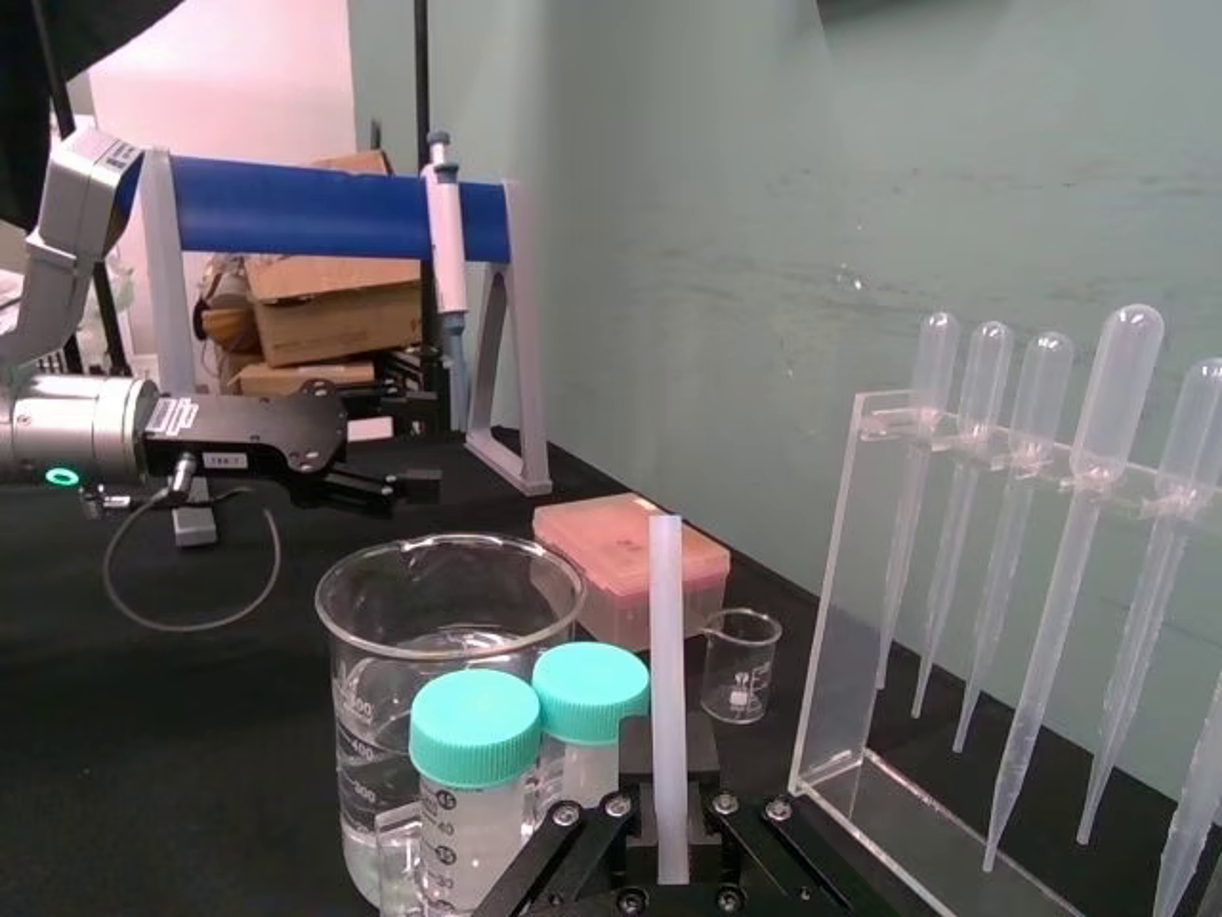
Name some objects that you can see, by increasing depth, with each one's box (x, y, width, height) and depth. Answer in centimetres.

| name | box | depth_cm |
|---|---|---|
| centrifuge tube with teal cap | [409, 669, 131, 248] | 18.5 |
| plastic transfer pipette | [1077, 359, 145, 485] | 20.4 |
| centrifuge tube with teal cap | [533, 642, 116, 178] | 20.7 |
| plastic transfer pipette | [983, 306, 180, 565] | 20.8 |
| white micropipette | [953, 332, 120, 421] | 23.3 |
| plastic transfer pipette | [913, 321, 99, 395] | 25.4 |
| plastic transfer pipette | [876, 311, 84, 379] | 27.3 |
| small glass beaker | [315, 535, 269, 371] | 30.5 |
| clear acrylic rack | [790, 390, 432, 527] | 31.7 |
| small glass beaker | [701, 608, 82, 116] | 38.2 |
| pink plastic box | [533, 493, 196, 158] | 48.1 |
| cardboard box | [237, 361, 137, 36] | 176.2 |
| cardboard box | [246, 151, 174, 216] | 181.1 |

